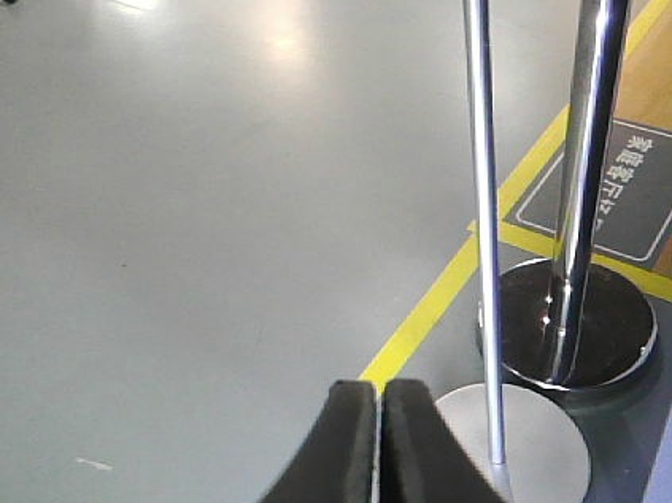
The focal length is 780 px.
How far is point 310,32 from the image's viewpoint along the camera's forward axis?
228.9 cm

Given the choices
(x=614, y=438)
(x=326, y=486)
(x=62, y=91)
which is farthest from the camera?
(x=62, y=91)

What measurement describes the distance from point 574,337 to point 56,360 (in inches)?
36.22

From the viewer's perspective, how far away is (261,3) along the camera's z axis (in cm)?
249.1

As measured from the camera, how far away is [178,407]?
134.0 cm

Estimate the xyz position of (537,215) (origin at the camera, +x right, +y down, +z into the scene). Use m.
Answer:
(0.412, -0.074, 1.572)

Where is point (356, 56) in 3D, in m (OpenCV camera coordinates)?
(0.059, -0.537, 2.141)

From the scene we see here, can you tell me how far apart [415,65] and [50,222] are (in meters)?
0.978

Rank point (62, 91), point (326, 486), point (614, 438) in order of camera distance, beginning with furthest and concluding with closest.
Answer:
point (62, 91)
point (614, 438)
point (326, 486)

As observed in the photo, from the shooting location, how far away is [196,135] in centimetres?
196.9

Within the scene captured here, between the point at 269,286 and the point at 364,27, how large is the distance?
1.044m

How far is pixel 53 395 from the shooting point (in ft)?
4.621

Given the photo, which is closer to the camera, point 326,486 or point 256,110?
point 326,486

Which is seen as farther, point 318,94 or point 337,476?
point 318,94

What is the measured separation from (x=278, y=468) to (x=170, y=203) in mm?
767

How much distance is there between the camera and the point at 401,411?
104mm

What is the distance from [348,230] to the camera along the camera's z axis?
62.92 inches

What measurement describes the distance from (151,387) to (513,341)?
62.4cm

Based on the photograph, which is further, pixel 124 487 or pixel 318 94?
pixel 318 94

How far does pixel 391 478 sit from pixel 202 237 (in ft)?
5.232

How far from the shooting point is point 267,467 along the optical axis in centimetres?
121.7

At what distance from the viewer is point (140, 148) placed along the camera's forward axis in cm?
196.8

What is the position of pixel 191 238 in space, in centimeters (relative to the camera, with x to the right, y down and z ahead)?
(-30.1, -2.7, 167.1)
